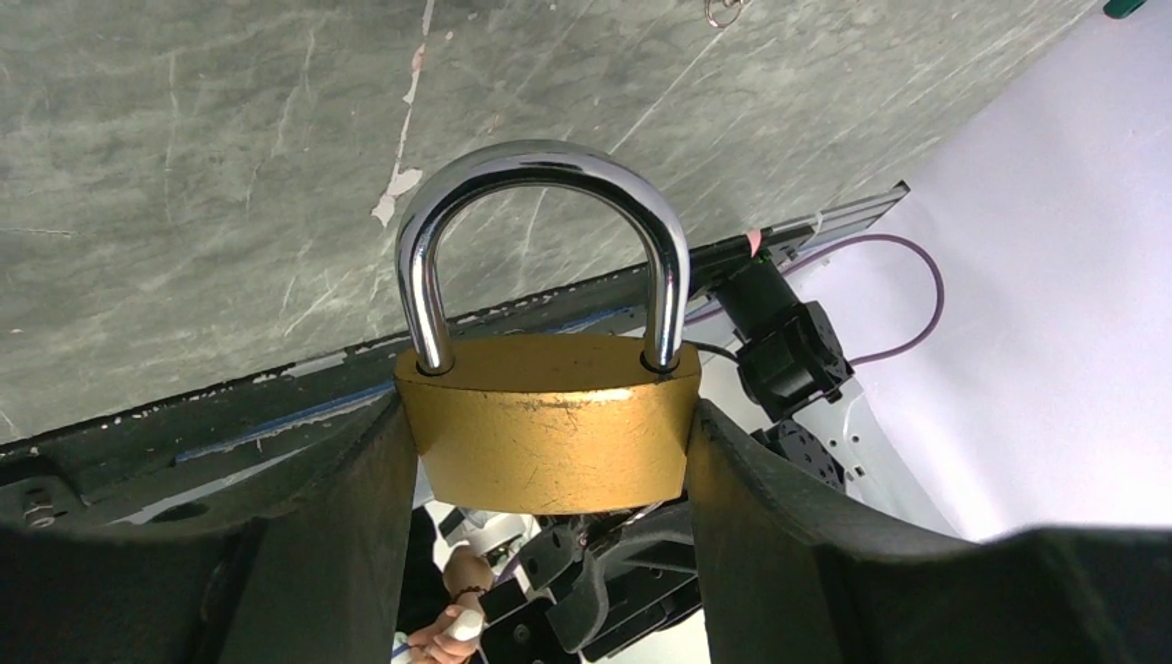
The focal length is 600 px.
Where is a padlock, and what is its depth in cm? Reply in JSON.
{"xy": [550, 414], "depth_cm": 11.5}
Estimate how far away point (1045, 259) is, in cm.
62.0
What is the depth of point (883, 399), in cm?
81.1
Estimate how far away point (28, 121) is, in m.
0.142
